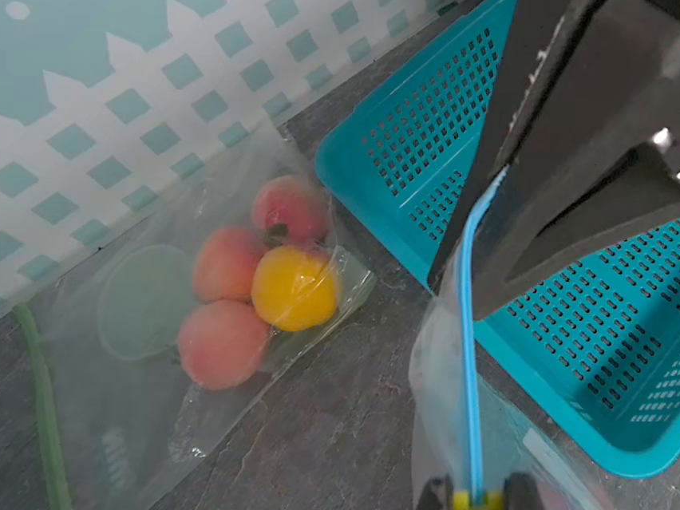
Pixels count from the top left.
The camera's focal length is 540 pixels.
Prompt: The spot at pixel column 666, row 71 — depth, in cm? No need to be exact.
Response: The spot at pixel column 666, row 71 sits about 8 cm away.

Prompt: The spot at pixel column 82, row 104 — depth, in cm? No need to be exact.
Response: The spot at pixel column 82, row 104 sits about 58 cm away.

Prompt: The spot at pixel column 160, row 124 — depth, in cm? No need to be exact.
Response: The spot at pixel column 160, row 124 sits about 63 cm away.

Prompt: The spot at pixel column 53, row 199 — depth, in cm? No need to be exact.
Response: The spot at pixel column 53, row 199 sits about 64 cm away.

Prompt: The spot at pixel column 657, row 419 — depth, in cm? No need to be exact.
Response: The spot at pixel column 657, row 419 sits about 32 cm away.

